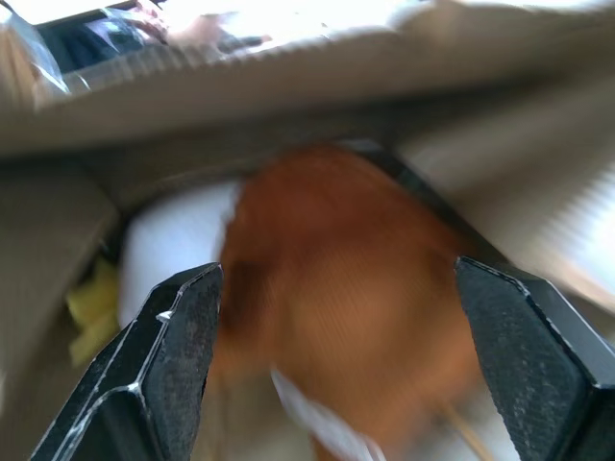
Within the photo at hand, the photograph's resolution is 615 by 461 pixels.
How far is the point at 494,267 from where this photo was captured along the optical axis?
85 mm

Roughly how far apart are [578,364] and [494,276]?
0.026 meters

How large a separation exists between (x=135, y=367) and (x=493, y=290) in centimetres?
7.4

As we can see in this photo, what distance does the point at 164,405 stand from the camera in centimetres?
6.5

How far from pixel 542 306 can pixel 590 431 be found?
2.0 centimetres

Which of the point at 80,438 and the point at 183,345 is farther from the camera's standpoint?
the point at 183,345

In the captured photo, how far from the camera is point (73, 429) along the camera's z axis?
0.179ft

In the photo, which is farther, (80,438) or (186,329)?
(186,329)

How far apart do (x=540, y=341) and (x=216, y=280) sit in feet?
0.239

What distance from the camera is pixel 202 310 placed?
0.087m

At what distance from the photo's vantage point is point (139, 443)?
0.201 feet

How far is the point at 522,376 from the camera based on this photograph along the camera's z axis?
73 mm

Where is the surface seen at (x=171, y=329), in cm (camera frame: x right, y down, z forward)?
(-2.4, 1.8, 7.0)

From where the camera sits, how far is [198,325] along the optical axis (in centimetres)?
8.4

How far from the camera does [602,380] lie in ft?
0.186

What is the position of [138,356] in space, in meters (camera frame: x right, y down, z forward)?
(-0.027, 0.021, 0.063)
